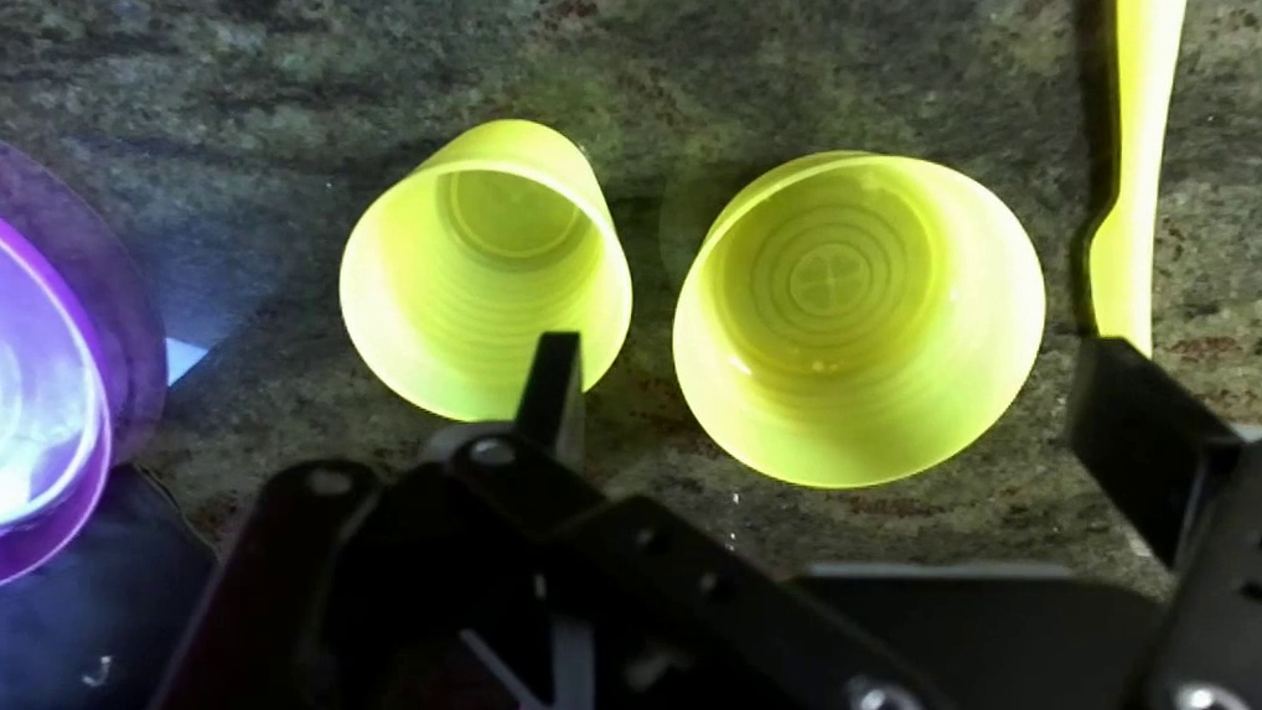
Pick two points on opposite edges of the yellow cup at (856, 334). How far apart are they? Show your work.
Physical size ≈ 11.8 cm
Opposite edges: (837, 488), (880, 155)
Size in pixels = √((880 − 837)² + (488 − 155)²) = 336 px
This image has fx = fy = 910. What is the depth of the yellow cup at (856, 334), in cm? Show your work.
Distance = focal length × physical size ÷ size in pixels = 910 × 11.8 ÷ 336 = 32.0 cm
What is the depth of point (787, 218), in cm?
32.2
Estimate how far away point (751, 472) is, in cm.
37.2
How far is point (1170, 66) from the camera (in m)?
0.310
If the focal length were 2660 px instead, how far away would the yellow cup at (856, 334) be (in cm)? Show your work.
Distance = focal length × physical size ÷ size in pixels = 2660 × 11.8 ÷ 336 = 93.4 cm
